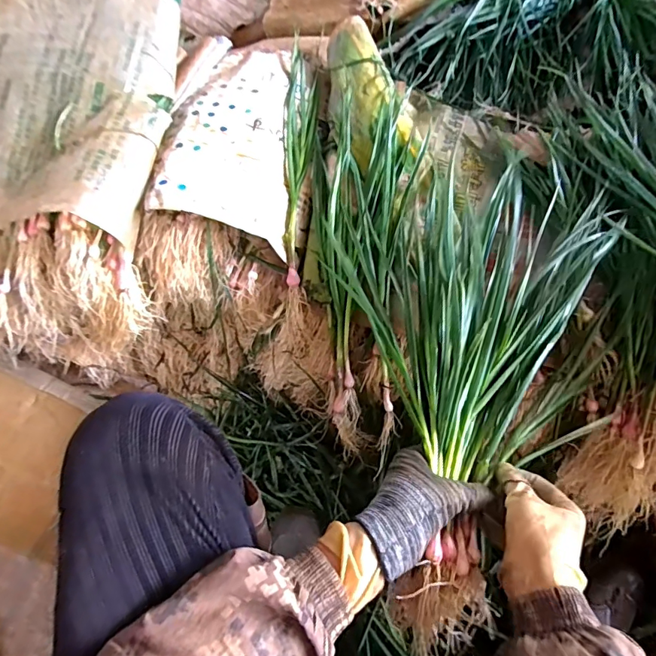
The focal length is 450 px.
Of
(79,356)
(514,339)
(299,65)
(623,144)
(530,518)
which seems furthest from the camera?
(299,65)

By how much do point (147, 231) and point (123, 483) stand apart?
37.8cm

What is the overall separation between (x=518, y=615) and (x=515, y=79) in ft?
2.740

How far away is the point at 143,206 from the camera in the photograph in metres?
0.580

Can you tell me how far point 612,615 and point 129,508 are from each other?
58.6 cm

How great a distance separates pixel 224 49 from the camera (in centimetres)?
75.3

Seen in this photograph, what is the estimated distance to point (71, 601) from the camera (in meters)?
0.316

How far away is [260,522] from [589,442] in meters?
0.368

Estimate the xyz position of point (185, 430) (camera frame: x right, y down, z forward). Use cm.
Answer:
(-11.3, 8.1, 35.5)

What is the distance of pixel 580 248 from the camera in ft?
1.618

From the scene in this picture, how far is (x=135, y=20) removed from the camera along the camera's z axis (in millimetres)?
652

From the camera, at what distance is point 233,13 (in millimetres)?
1177

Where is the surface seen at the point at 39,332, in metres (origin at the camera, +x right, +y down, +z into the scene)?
(-0.394, 0.007, 0.611)

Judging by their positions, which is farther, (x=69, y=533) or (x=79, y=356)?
(x=79, y=356)

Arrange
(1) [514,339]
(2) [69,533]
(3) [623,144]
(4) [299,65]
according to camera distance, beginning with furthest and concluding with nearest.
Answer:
1. (4) [299,65]
2. (3) [623,144]
3. (1) [514,339]
4. (2) [69,533]

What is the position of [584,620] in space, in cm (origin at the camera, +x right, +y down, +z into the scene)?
(17.9, 20.4, 31.3)

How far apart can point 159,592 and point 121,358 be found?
0.445 metres

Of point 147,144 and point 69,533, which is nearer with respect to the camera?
point 69,533

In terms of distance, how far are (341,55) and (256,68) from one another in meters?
0.140

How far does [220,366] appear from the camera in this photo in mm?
709

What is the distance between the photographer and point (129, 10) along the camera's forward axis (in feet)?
2.140

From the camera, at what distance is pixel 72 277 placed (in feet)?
1.853

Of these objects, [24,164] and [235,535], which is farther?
[24,164]
